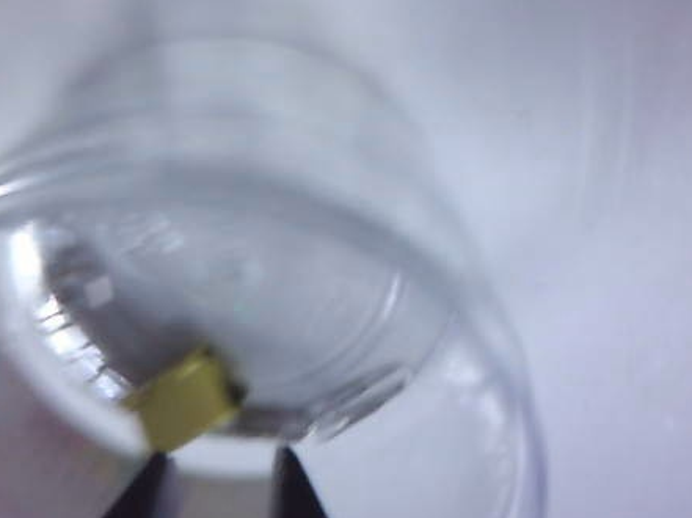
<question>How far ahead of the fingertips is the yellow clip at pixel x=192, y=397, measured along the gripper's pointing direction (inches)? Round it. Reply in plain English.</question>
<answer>Along the gripper's pointing direction, the yellow clip at pixel x=192, y=397 lies ahead of the fingertips by 2 inches.</answer>
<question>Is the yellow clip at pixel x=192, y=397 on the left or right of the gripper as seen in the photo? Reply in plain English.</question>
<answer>In this image, the yellow clip at pixel x=192, y=397 sits on the gripper's left.</answer>
